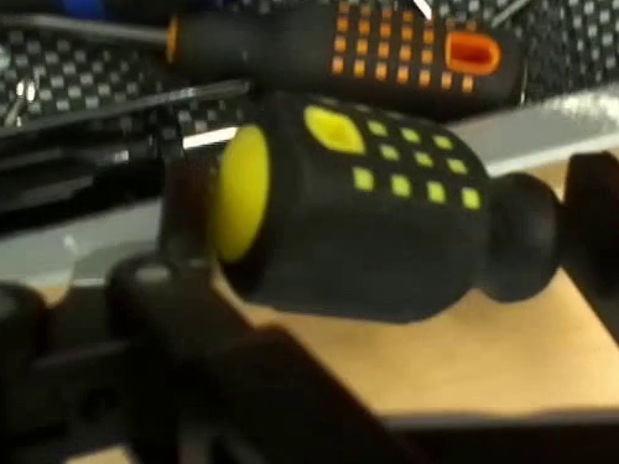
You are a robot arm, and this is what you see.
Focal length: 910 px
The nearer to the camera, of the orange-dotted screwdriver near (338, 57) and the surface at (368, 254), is the surface at (368, 254).
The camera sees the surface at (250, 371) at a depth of 94 millimetres.
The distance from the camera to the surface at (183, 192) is 150 millimetres.
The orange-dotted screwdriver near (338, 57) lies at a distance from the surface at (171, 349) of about 177 millimetres.
